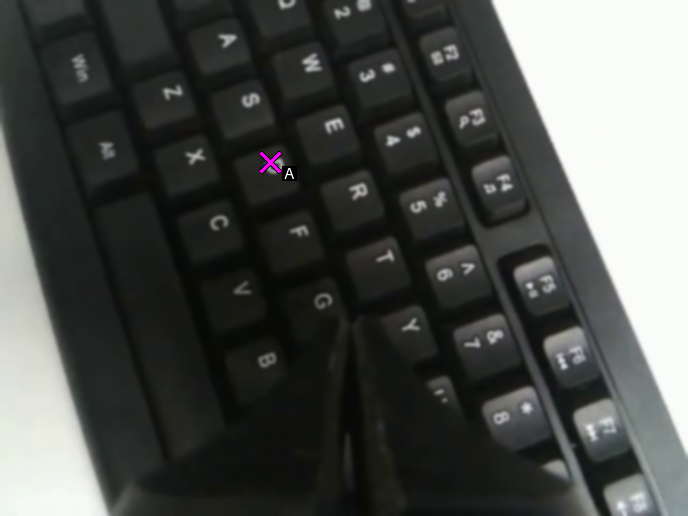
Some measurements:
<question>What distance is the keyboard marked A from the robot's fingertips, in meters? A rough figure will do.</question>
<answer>0.06 metres.</answer>
